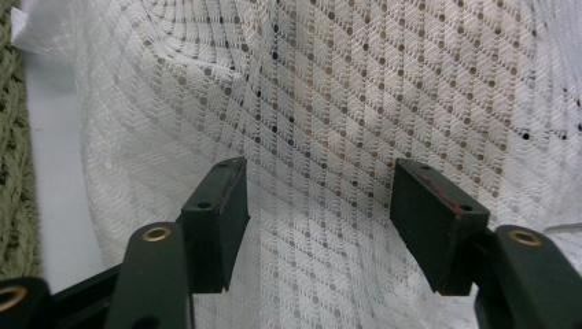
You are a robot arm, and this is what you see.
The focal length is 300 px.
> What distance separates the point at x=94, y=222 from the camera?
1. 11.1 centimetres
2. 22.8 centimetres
1
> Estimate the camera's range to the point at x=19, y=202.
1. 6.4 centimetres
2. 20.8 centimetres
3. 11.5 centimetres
3
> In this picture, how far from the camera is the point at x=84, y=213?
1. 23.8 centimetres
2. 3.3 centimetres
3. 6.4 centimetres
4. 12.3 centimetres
4
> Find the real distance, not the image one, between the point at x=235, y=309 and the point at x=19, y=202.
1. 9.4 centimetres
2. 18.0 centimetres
1
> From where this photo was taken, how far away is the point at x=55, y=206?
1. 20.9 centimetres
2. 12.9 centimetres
2
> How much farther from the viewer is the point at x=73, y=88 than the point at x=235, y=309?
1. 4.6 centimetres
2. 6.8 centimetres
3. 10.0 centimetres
2
